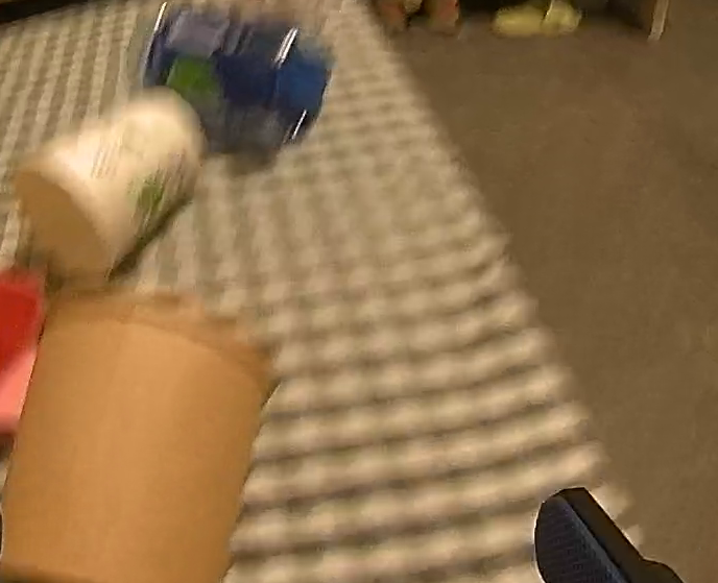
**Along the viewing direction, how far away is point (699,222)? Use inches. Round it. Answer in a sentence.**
Point (699,222) is at a depth of 42 inches.

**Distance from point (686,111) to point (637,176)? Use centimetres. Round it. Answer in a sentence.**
The distance of point (637,176) from point (686,111) is about 34 centimetres.

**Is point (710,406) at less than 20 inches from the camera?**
No

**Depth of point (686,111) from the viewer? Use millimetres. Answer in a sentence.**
Point (686,111) sits 1318 millimetres from the camera.

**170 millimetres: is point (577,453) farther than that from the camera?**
Yes

